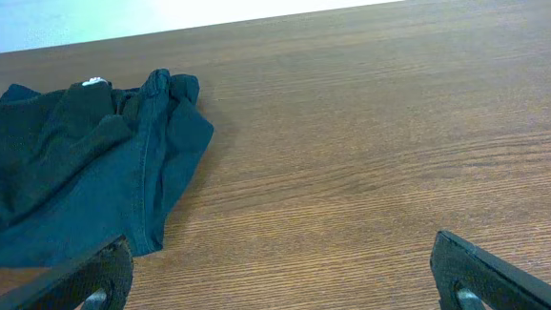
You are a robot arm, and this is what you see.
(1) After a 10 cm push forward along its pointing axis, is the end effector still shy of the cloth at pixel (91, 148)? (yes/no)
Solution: yes
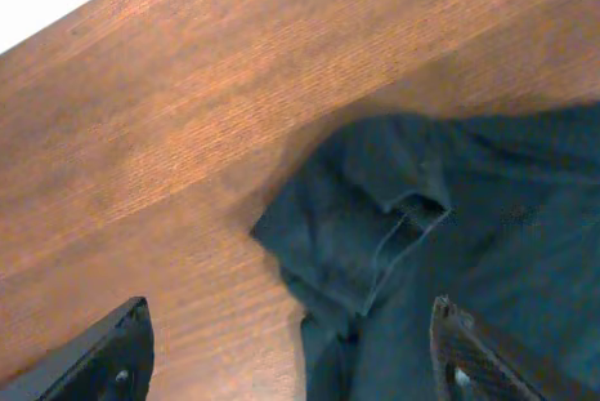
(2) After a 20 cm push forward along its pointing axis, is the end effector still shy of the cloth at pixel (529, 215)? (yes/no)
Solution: no
